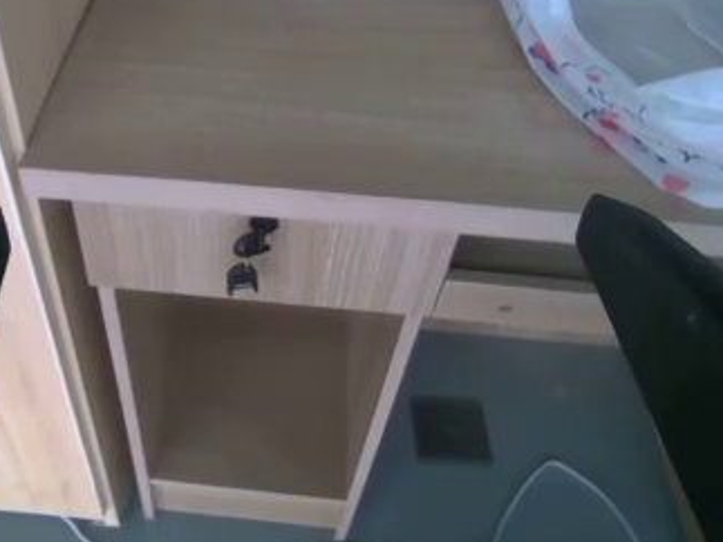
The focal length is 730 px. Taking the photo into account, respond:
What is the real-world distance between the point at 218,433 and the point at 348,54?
59.2cm

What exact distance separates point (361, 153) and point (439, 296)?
0.149 m

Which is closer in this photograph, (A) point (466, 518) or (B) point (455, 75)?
(B) point (455, 75)

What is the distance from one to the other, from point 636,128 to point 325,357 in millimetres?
656

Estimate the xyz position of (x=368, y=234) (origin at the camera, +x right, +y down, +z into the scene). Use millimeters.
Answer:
(3, -27, 567)

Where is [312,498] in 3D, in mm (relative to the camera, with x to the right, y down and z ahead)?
(-68, 303, 990)

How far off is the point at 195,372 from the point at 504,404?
0.501m

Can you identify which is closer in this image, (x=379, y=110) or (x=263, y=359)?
(x=379, y=110)

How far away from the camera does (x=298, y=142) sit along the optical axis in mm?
549

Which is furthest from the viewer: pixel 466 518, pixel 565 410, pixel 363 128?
pixel 565 410

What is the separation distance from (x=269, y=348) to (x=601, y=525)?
54.0 centimetres

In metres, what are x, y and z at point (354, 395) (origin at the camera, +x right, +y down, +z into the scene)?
(-0.013, 0.166, 0.995)

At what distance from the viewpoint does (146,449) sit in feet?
2.922

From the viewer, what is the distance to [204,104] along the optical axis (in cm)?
56.2

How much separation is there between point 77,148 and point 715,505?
489 millimetres

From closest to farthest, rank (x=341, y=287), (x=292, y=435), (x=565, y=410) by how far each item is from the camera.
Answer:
(x=341, y=287), (x=292, y=435), (x=565, y=410)

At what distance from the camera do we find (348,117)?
576 millimetres

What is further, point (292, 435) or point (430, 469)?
point (430, 469)

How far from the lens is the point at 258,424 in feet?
3.387

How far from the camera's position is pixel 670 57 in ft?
2.224

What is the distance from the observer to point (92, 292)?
2.263 ft

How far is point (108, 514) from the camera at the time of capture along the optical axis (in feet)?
3.195

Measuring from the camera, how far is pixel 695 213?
1.827ft
